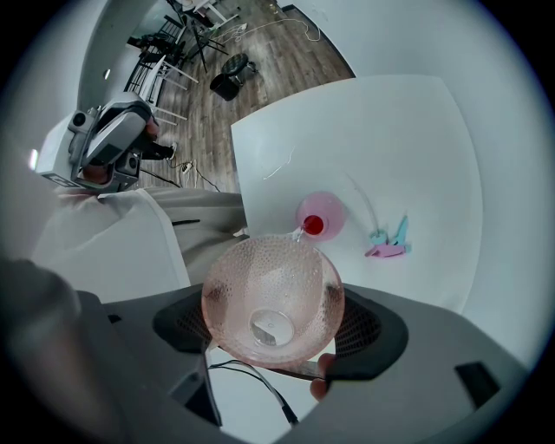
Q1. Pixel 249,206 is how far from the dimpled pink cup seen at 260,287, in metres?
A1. 0.281 metres

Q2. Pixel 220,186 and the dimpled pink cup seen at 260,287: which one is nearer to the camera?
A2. the dimpled pink cup seen at 260,287

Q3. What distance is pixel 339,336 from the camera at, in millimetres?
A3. 57 millimetres

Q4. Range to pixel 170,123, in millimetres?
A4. 1636 millimetres

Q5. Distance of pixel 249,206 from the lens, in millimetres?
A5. 336 millimetres

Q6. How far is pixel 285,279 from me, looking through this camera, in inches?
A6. 2.7 inches

